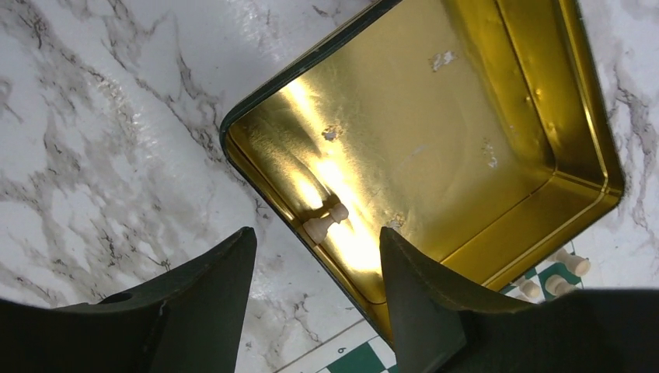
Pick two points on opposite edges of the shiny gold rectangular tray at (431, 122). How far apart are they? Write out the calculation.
Actual size ≈ 17.7 cm
Edge pixels: (305, 243), (584, 39)
Size in the image = √((584 - 305)² + (243 - 39)²) = 346 px
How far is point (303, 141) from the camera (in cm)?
19.4
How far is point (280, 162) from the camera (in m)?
0.20
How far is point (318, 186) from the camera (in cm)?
20.5
